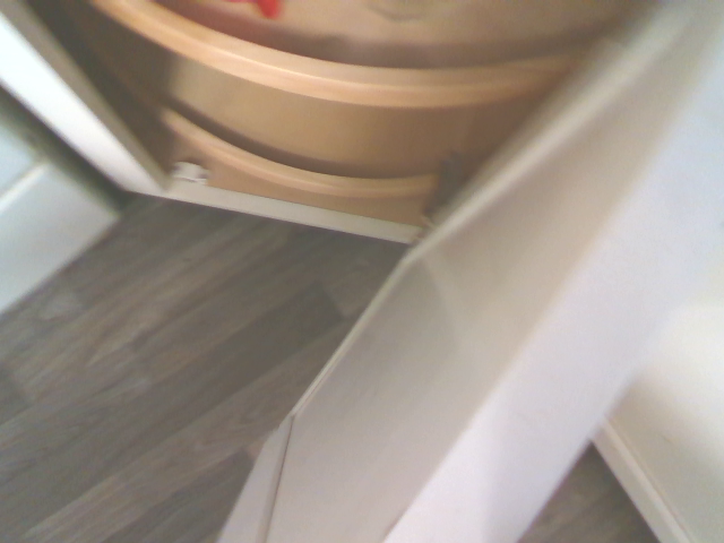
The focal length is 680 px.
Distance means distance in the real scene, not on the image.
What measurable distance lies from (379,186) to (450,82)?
0.967 ft

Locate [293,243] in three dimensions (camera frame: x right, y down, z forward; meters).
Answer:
(-0.095, -0.029, 0.929)

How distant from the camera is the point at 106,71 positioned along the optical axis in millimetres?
777

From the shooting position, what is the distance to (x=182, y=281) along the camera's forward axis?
0.914m

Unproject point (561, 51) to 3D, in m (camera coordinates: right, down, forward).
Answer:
(0.147, -0.158, 0.512)

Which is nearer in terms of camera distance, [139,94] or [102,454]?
[139,94]

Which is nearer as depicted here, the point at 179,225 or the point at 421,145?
the point at 421,145

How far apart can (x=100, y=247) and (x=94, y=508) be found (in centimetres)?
33.6

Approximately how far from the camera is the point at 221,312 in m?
0.915

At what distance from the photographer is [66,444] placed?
34.96 inches

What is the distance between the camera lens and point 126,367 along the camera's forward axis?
900mm

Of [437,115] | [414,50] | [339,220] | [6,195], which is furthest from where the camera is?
[339,220]

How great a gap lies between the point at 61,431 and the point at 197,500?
0.640 ft

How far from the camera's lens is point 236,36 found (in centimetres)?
50.4

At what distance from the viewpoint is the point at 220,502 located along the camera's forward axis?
896 millimetres

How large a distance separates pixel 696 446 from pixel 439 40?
0.431 m

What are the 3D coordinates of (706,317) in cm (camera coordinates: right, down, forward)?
(24.0, 3.7, 48.6)

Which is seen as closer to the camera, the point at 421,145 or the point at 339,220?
the point at 421,145

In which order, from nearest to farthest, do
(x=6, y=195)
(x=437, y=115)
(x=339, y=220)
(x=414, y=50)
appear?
(x=414, y=50) → (x=6, y=195) → (x=437, y=115) → (x=339, y=220)

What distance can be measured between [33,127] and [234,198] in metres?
0.257

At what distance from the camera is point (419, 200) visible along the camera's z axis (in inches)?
31.97

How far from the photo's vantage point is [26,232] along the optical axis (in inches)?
26.83

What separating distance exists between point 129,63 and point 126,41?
0.025 m
